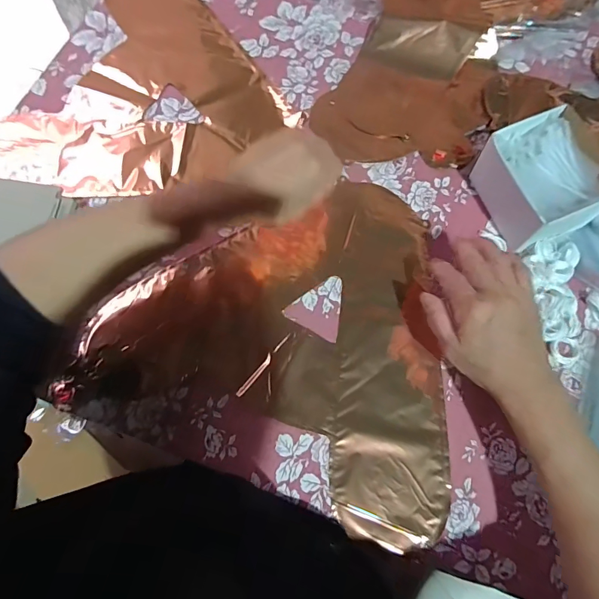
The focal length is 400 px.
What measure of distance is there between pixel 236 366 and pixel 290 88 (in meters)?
0.374

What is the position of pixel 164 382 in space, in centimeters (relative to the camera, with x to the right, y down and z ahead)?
(-13.8, 8.5, 40.8)

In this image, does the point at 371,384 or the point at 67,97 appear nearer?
the point at 371,384

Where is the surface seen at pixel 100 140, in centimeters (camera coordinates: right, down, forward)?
(-24.0, -19.1, 48.7)

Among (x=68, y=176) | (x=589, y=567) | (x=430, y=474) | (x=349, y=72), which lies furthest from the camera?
(x=349, y=72)

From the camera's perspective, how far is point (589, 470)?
297 mm

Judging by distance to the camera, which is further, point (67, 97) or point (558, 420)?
point (67, 97)

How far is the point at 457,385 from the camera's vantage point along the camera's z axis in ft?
1.358

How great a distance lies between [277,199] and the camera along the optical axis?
36.0 cm

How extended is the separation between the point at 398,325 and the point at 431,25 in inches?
15.91

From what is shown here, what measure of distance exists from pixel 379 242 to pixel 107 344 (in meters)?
0.317

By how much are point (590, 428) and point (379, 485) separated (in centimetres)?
22.7

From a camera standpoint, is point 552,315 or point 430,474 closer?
point 430,474

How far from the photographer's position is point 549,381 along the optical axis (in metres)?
0.332

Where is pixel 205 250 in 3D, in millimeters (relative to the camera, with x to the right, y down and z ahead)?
(-106, -55, 455)

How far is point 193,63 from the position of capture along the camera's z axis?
540 millimetres

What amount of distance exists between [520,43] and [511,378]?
0.522 meters

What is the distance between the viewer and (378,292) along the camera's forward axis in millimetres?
453

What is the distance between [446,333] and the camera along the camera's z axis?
1.178ft

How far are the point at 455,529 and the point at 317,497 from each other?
13.3 centimetres

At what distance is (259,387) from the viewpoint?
15.95 inches

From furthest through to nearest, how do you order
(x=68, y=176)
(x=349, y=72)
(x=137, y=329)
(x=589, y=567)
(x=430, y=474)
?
(x=349, y=72)
(x=68, y=176)
(x=137, y=329)
(x=430, y=474)
(x=589, y=567)

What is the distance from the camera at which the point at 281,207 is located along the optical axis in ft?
1.203
